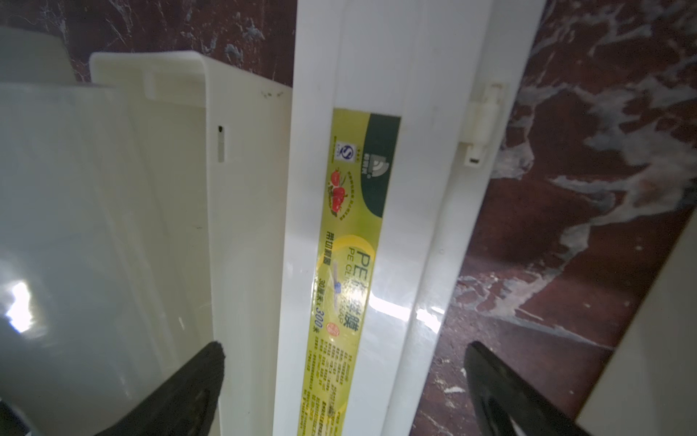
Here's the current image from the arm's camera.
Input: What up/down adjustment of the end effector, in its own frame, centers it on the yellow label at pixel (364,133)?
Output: Up 7.0 centimeters.
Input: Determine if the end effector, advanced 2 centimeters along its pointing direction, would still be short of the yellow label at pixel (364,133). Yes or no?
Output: Yes.
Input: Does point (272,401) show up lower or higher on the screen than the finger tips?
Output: Lower.
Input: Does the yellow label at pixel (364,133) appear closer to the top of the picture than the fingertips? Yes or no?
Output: Yes.
